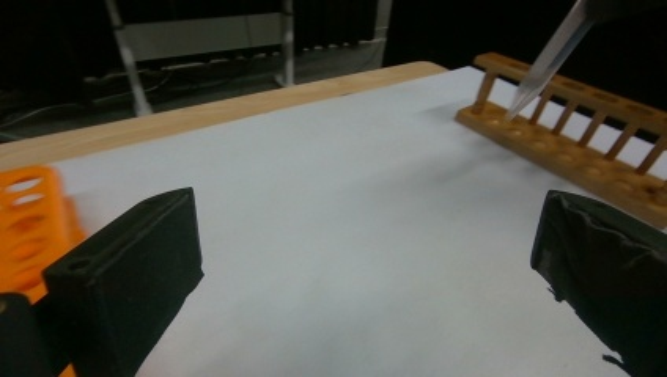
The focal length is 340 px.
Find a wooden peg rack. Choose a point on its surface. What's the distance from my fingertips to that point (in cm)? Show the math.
Where the fingertips would meet: at (362, 212), depth ≈ 11.4 cm
Wooden peg rack: at (622, 184), depth ≈ 34.4 cm
Ahead = object depth − fingertip depth = 34.4 − 11.4 = 23.0 cm
Right of the fingertips ≈ 28.3 cm
Down from the fingertips ≈ -1.3 cm
Total distance = √(ahead² + right² + down²) = √(23.0² + 28.3² + (-1.3)²) = 36.5 cm
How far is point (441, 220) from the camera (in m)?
0.30
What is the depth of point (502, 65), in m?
0.38
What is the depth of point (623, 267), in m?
0.06
